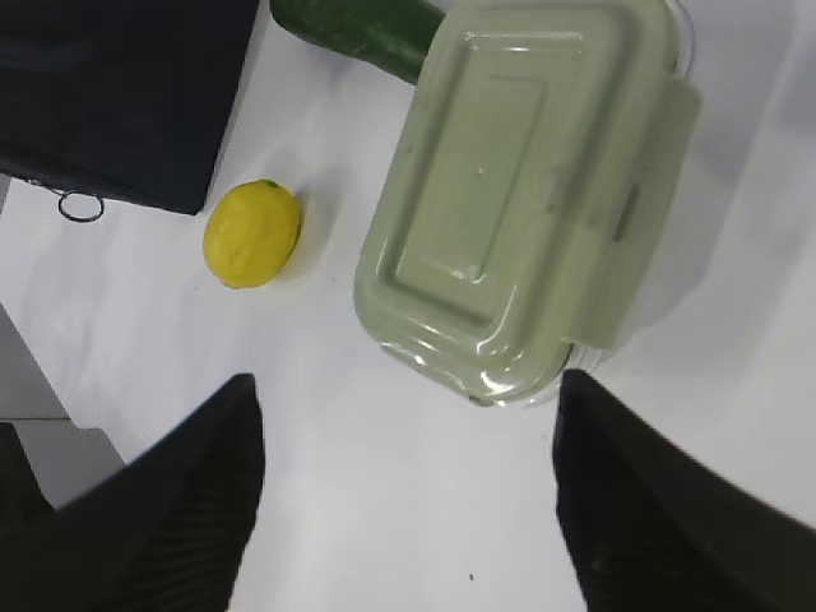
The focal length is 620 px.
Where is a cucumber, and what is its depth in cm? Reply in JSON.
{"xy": [389, 35], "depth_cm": 30.5}
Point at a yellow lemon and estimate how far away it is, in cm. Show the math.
Position in the image: (253, 230)
Edges: (226, 284), (276, 185)
Size in the image = sqrt((276 - 226)^2 + (284 - 185)^2) = 111 px
Real size ≈ 6.6 cm
Depth = focal length * real size / size in the image = 620 * 6.6 / 111 = 36.9 cm
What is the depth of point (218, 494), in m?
0.095
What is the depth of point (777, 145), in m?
0.219
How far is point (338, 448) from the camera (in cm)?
33.6
